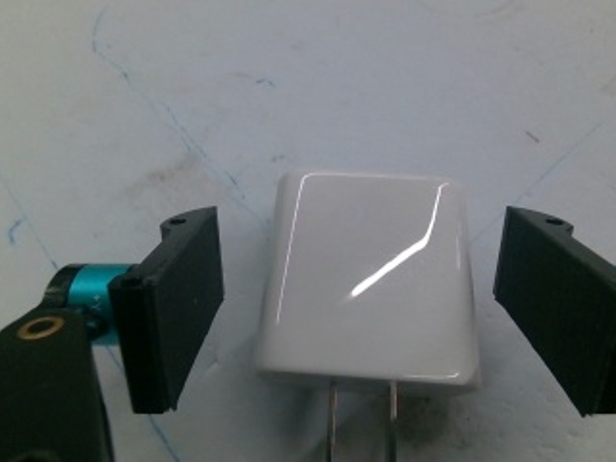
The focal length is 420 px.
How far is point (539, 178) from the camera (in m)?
0.132
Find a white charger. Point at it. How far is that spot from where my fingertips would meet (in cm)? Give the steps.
Where the fingertips would meet: at (360, 238), depth ≈ 11.2 cm
White charger: at (370, 326), depth ≈ 7.9 cm
Forward = object depth − fingertip depth = 7.9 − 11.2 = -3.3 cm
Right of the fingertips ≈ -0.1 cm
Down from the fingertips ≈ 1.6 cm
Straight-line distance = √(forward² + right² + down²) = √((-3.3)² + (-0.1)² + 1.6²) = 3.7 cm
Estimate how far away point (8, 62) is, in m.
0.155
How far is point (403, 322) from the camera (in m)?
0.079
